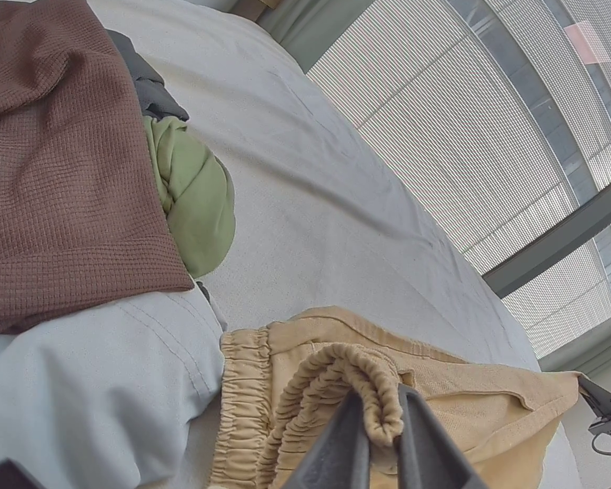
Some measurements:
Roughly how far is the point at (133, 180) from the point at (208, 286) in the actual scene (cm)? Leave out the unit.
8.9
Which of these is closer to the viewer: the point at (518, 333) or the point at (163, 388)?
point at (163, 388)
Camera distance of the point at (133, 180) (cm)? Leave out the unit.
15.3
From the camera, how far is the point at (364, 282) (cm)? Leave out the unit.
34.7
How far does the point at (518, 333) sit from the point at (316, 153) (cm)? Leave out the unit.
119.8
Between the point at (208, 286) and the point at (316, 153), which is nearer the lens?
point at (208, 286)
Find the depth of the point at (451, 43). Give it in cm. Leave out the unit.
81.5
